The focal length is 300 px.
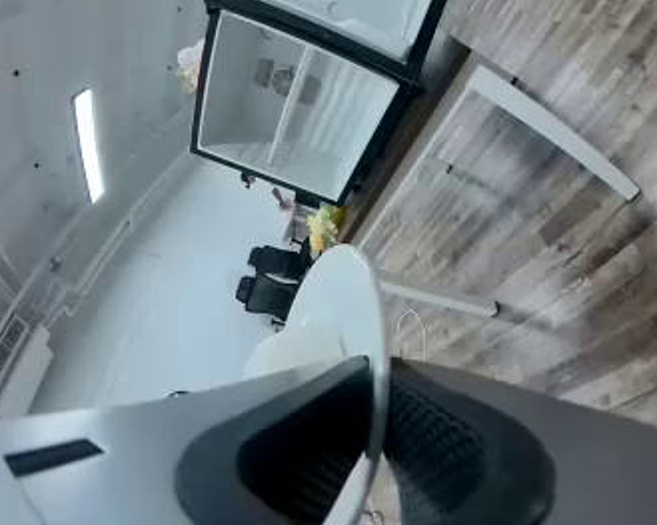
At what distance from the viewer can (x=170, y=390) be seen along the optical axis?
383.9cm

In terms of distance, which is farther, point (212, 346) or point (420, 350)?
point (212, 346)

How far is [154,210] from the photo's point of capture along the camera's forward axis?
4.526 metres

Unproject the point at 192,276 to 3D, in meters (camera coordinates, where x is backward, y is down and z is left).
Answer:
(-4.269, 0.227, 1.930)

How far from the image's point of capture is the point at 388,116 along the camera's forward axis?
644 millimetres

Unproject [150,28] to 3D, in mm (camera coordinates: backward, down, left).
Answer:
(-3393, -3218, 2741)

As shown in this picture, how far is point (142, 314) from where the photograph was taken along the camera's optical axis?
4053 mm

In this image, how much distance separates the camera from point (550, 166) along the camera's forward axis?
1.026 metres

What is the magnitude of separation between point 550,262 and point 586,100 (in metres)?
0.723

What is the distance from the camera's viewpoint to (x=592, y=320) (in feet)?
2.416

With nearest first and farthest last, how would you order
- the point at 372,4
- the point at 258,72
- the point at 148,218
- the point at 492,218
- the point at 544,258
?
the point at 372,4
the point at 258,72
the point at 544,258
the point at 492,218
the point at 148,218

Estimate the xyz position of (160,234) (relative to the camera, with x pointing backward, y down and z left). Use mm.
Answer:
(-4417, -364, 2550)

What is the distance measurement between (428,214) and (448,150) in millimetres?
507

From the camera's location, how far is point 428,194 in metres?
2.102

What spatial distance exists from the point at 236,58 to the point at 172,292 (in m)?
4.101

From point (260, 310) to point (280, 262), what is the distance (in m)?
0.701

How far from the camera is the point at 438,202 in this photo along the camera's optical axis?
6.321 ft

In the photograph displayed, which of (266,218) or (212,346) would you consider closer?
(212,346)

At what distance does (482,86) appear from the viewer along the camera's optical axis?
1.637ft

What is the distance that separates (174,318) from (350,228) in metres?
4.002

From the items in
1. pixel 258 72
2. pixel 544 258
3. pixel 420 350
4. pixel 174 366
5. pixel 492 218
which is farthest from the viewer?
pixel 174 366

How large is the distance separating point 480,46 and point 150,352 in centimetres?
510.1
